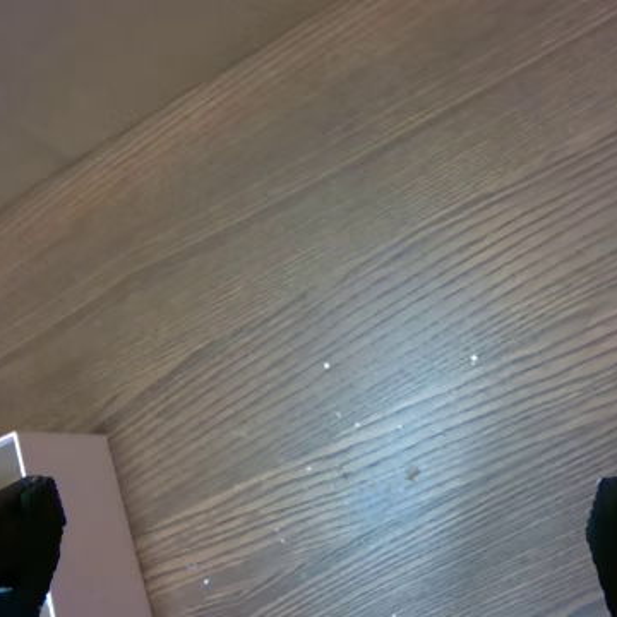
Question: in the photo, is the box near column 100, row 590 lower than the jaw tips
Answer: yes

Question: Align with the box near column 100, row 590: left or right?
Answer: left

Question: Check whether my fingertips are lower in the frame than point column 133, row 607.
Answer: no

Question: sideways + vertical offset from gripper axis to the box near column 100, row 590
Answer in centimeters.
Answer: left: 15.8 cm, down: 28.1 cm

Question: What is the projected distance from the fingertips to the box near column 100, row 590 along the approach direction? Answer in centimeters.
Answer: 20.4 cm

